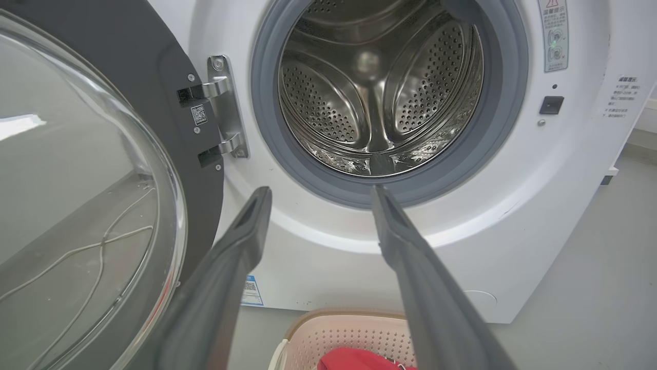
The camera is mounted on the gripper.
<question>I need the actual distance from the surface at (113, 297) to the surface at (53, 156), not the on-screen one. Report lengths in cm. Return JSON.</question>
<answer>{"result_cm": 15}</answer>
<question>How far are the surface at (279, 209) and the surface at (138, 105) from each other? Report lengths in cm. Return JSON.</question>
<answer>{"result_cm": 26}</answer>
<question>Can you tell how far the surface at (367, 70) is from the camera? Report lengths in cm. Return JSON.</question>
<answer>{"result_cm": 66}</answer>
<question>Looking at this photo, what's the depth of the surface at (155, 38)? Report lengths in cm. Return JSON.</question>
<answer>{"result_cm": 23}</answer>
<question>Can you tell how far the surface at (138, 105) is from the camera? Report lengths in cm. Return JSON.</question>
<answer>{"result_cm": 23}</answer>
